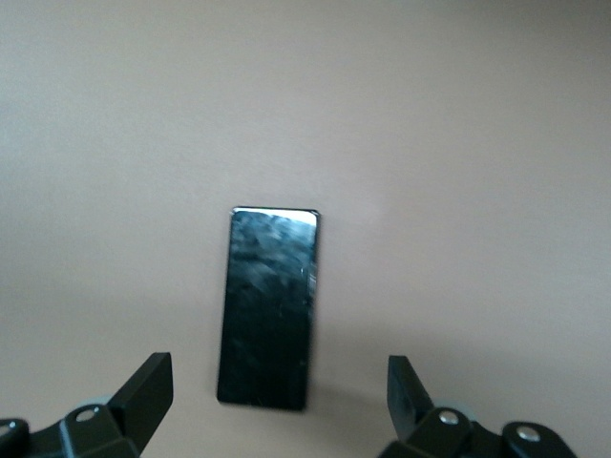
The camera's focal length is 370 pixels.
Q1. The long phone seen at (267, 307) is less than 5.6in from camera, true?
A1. No

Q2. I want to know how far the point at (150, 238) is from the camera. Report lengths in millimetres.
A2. Roughly 313mm from the viewpoint.

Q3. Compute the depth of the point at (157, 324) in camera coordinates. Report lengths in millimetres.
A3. Estimated at 306mm.

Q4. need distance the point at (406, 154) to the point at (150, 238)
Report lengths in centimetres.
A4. approx 22.6cm

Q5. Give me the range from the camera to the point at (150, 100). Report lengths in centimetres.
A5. About 32.4cm.

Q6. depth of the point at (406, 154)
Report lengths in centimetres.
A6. I'd estimate 30.2cm.

